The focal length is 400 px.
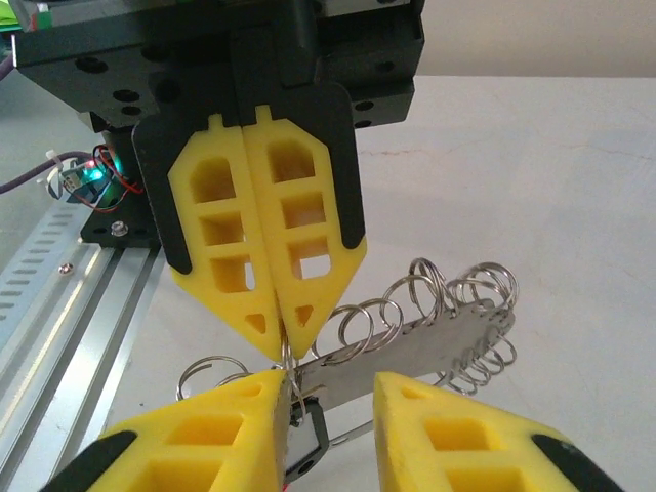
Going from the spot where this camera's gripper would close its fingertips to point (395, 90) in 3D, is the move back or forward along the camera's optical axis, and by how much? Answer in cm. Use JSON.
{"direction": "forward", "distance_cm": 3.8}

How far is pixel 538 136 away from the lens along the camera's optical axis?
0.460 m

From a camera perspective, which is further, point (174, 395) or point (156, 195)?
point (174, 395)

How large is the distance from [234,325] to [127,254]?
270 mm

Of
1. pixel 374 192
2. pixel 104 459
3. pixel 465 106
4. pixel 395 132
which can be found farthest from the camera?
pixel 465 106

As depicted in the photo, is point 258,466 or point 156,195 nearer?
point 258,466

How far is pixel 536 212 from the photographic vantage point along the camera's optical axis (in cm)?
37.0

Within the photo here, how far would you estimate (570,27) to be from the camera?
585 millimetres

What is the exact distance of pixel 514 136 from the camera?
1.510 feet

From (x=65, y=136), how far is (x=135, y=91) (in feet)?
1.435

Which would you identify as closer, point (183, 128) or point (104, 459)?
point (104, 459)

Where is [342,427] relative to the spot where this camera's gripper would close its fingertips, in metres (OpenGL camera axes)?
(0.009, -0.074, -0.143)

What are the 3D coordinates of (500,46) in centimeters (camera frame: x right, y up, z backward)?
(26.4, 30.2, -60.4)

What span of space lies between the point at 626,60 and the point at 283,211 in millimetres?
760

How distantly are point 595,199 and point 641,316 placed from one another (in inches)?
5.35

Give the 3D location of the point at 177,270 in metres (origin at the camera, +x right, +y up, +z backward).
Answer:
(-0.037, -0.006, -0.101)

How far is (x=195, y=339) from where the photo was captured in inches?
10.91

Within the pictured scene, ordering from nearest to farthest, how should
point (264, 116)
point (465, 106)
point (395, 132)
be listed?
point (264, 116) → point (395, 132) → point (465, 106)

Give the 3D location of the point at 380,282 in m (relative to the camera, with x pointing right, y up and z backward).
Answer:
(0.042, -0.028, -0.313)

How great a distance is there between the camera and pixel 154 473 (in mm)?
58

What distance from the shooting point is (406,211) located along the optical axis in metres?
0.370

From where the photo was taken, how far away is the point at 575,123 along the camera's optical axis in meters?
0.482

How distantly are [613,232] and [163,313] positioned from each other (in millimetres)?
381

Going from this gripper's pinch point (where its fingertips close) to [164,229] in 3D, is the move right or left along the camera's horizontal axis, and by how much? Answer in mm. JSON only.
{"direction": "left", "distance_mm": 41}

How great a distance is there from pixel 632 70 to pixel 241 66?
776mm

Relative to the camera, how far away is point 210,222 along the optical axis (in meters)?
0.100

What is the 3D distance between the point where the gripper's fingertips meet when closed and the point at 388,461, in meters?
0.023
